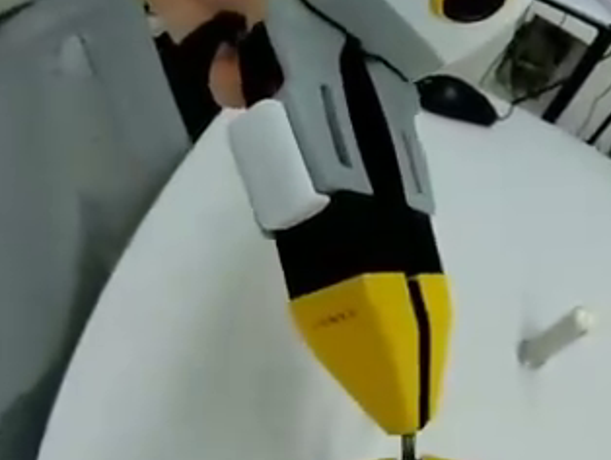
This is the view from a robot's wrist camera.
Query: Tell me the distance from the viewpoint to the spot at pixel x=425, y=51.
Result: about 138 mm
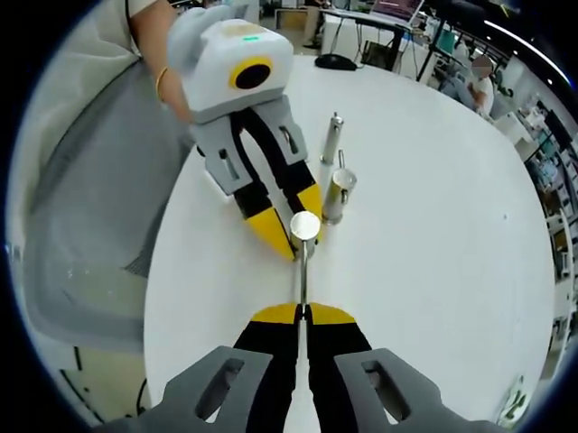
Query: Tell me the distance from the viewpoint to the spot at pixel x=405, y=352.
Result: about 138 mm
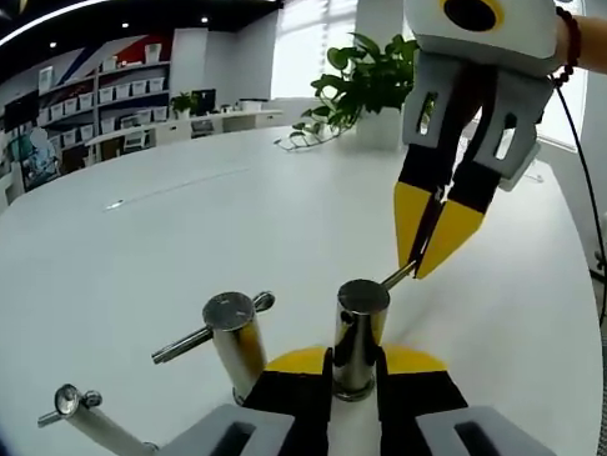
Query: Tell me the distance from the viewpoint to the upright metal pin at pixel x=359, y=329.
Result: about 86 mm
